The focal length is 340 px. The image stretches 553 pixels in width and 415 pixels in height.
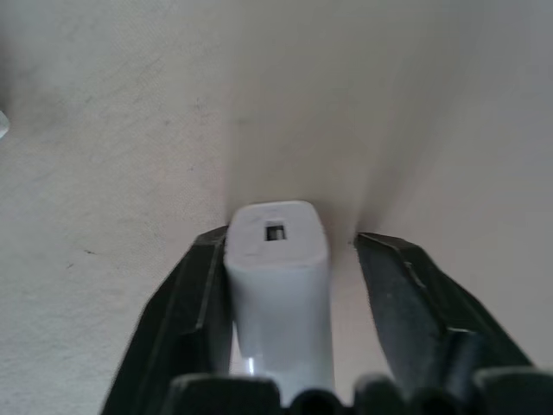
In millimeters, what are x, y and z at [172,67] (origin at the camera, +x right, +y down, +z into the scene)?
(-26, -36, 87)

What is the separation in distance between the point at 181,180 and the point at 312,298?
1.97 inches

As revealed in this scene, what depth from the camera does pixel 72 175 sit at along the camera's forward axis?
0.314 feet

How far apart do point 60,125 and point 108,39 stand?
26 mm

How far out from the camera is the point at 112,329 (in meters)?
0.118

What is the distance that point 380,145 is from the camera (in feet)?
0.315

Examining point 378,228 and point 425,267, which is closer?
point 425,267

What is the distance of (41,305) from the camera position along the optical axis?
0.369 feet

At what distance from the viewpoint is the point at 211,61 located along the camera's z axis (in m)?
0.087

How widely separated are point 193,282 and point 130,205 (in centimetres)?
4.3

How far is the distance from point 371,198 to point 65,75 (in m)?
0.090

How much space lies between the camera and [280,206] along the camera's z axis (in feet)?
0.319

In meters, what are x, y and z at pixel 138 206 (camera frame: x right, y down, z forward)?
(-0.039, 0.000, 0.101)

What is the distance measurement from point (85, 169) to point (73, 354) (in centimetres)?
7.2

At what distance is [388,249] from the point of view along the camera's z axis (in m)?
0.082

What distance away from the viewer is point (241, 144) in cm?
9.5

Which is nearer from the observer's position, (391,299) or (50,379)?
(391,299)

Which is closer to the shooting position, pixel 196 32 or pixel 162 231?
pixel 196 32

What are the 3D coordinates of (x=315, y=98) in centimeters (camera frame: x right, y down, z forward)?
(1.2, -2.9, 9.1)

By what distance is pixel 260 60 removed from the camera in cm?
8.7

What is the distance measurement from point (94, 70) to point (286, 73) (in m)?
0.049
